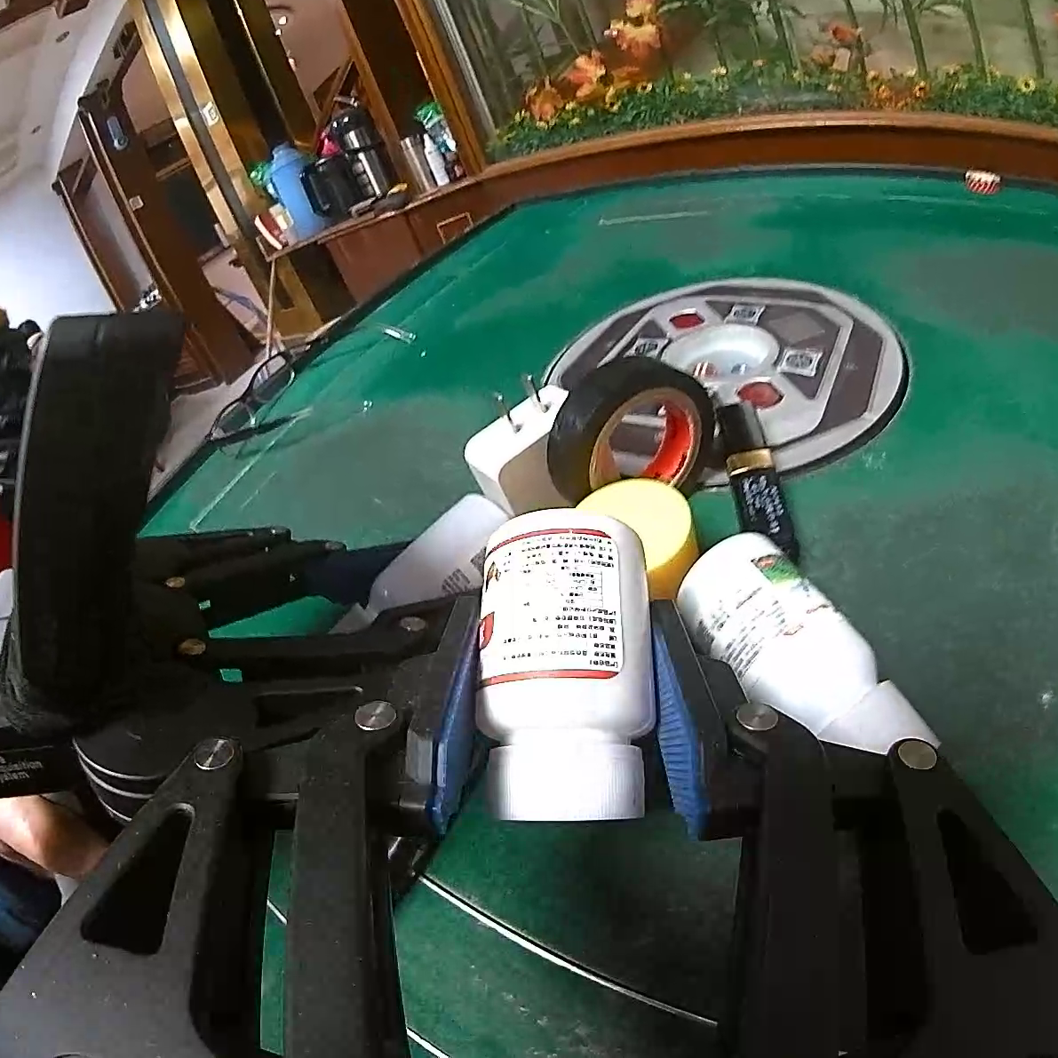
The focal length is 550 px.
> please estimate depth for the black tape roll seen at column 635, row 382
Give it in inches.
6.8 inches
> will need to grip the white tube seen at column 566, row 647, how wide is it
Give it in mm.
32 millimeters
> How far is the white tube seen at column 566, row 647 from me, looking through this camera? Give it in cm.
9.7 centimeters
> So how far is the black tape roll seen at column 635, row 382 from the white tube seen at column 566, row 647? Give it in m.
0.100 meters
